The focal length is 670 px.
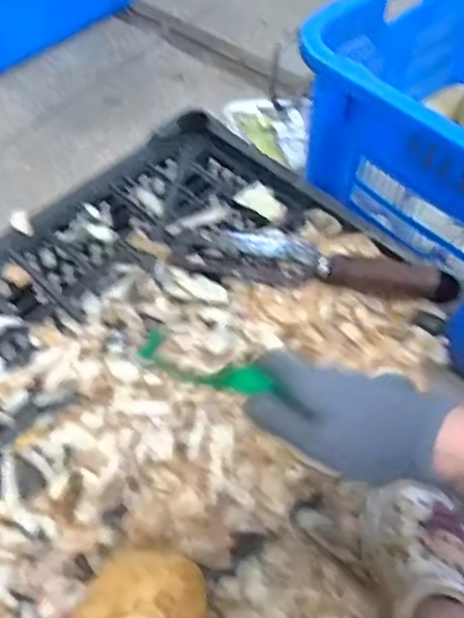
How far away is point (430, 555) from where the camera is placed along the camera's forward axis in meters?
0.69

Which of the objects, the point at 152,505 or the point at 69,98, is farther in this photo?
the point at 69,98

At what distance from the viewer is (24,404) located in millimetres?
551

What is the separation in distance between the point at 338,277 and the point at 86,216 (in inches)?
10.33

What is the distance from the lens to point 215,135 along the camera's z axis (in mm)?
732

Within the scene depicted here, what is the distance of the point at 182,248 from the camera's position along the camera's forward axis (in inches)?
25.58

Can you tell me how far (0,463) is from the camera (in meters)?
0.52

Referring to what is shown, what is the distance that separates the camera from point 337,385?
418 millimetres

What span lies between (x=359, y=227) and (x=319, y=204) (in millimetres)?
49

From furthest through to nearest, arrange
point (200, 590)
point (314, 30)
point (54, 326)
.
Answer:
point (314, 30) > point (54, 326) > point (200, 590)

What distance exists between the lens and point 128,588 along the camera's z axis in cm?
41.6

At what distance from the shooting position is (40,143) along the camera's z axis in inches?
43.60

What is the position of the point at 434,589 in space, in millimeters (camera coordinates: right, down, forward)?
(190, 266, 671)

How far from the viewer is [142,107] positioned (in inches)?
46.20

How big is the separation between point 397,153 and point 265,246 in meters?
0.18

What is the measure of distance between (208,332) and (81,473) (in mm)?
167

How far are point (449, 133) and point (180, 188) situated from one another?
270mm

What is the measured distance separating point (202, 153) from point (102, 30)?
2.347 feet

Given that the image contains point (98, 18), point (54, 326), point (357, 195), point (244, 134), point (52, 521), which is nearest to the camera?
point (52, 521)

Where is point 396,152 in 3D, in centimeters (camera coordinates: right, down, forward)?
(17.1, -16.6, 71.2)

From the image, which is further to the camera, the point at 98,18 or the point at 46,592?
the point at 98,18

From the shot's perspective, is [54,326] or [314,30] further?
[314,30]

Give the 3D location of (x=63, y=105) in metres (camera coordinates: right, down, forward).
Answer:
(-0.308, -0.371, 1.174)
